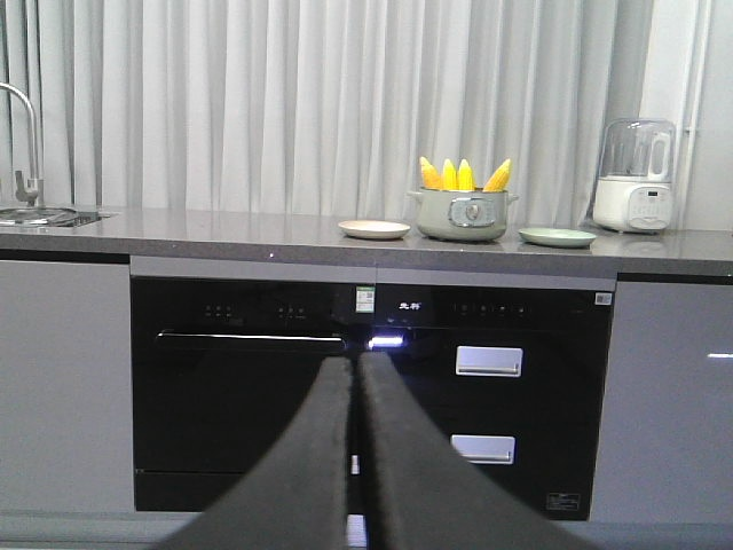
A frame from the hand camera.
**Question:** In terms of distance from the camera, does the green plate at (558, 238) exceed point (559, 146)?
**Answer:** no

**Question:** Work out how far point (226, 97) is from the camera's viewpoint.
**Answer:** about 190 cm

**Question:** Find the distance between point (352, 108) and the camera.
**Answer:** about 191 cm

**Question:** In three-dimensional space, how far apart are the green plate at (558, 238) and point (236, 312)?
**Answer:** about 82 cm

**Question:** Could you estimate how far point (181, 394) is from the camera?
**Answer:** about 139 cm

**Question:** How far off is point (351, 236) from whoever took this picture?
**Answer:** about 151 cm

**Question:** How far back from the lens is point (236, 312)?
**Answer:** about 137 cm

